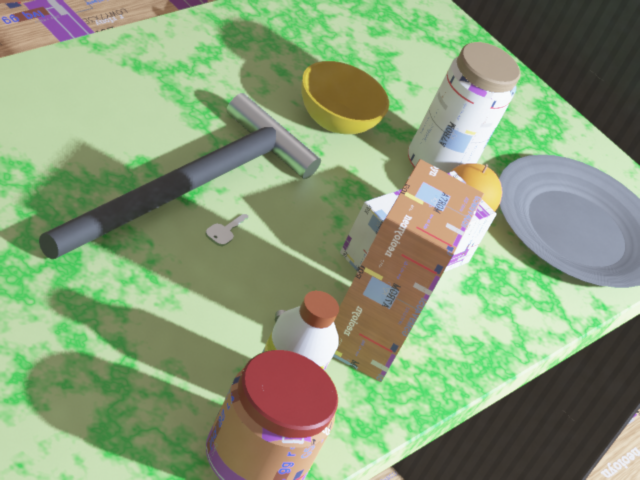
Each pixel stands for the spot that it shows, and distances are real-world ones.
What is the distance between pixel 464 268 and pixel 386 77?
11.51 inches

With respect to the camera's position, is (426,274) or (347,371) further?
(347,371)

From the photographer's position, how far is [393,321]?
1.31m

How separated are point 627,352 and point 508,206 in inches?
16.95

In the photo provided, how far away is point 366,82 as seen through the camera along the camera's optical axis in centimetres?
161.7

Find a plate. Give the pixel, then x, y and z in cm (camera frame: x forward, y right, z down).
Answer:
(574, 218), at (161.9, 27.4, -2.3)

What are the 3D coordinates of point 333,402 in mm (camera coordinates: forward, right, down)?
(1182, 11, 128)

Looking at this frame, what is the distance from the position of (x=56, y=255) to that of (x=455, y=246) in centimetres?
34.8

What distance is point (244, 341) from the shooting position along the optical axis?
133.2 centimetres

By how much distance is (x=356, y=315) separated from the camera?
1.32 meters

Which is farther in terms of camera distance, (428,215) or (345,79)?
(345,79)

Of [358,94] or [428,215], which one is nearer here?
[428,215]

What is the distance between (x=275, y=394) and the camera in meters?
1.17

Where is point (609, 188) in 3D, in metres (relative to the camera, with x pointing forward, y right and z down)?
(1.663, 0.320, -0.057)

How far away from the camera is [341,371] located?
1.35 meters

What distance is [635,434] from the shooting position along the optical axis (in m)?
2.53

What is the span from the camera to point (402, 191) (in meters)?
1.28

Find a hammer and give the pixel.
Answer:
(187,178)

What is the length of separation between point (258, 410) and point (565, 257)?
0.52 metres
